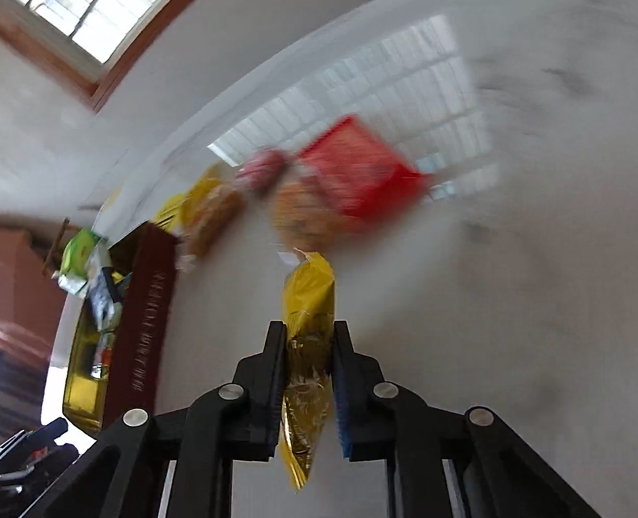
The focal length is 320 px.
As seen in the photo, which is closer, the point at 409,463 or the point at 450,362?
the point at 409,463

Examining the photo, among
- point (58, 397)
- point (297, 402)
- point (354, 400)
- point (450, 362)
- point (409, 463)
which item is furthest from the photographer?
point (58, 397)

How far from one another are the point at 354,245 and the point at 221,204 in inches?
5.53

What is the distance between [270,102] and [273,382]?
37.7 centimetres

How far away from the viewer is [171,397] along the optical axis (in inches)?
8.96

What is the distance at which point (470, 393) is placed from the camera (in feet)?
0.388

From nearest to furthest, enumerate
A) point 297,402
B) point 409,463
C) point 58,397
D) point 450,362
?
point 409,463 → point 297,402 → point 450,362 → point 58,397

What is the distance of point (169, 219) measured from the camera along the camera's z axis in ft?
1.271

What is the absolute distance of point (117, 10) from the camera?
815 millimetres

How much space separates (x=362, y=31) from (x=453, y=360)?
1.309 feet

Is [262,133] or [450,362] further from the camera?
[262,133]

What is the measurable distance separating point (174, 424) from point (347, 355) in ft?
0.175

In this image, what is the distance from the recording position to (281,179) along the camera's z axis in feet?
0.878

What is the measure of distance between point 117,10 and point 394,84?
1410mm

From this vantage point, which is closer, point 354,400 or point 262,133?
point 354,400

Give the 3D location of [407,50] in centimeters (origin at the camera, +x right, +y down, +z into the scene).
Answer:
(9.1, -20.6, 25.6)

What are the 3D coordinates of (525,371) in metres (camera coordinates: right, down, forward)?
(0.088, 0.048, 0.108)

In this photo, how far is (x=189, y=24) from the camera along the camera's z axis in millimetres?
802

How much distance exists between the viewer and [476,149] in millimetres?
168

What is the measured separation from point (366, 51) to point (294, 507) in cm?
41.2

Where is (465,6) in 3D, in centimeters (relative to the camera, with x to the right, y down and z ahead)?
(16.9, -28.1, 24.0)

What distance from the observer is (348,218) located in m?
0.185

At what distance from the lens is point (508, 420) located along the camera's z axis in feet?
0.336
